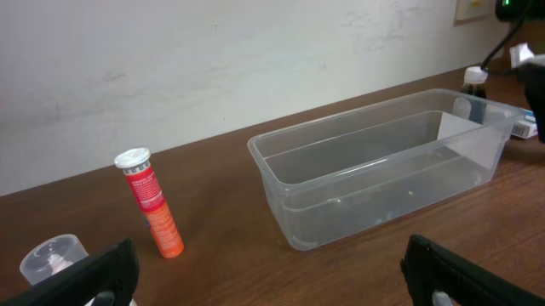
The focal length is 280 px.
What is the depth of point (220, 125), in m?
0.655
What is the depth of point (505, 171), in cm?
38.7
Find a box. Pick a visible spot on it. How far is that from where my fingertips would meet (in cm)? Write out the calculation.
Where the fingertips would meet: at (270, 251), depth ≈ 9.5 cm
Box: at (358, 166), depth ≈ 28.0 cm
Forward = object depth − fingertip depth = 28.0 − 9.5 = 18.5 cm
Right of the fingertips ≈ 8.8 cm
Down from the fingertips ≈ -2.1 cm
Distance = √(forward² + right² + down²) = √(18.5² + 8.8² + (-2.1)²) = 20.6 cm
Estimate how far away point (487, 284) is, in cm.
6.2
